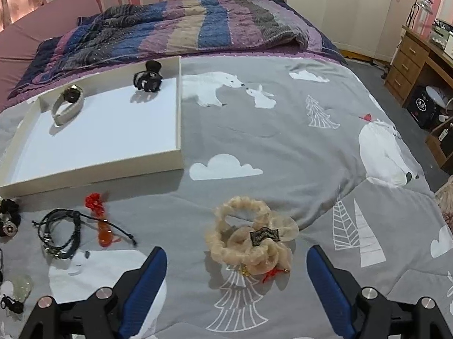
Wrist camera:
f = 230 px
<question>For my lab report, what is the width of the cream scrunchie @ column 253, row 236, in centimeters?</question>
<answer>7.1 centimeters</answer>
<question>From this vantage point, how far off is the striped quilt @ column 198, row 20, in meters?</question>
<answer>1.143 meters</answer>
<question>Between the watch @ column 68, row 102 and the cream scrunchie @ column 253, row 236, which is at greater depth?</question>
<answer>The watch</answer>
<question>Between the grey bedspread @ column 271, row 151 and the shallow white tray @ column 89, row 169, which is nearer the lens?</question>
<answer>The shallow white tray</answer>
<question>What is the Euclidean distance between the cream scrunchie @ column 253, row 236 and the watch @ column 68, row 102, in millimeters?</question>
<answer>415 millimeters</answer>
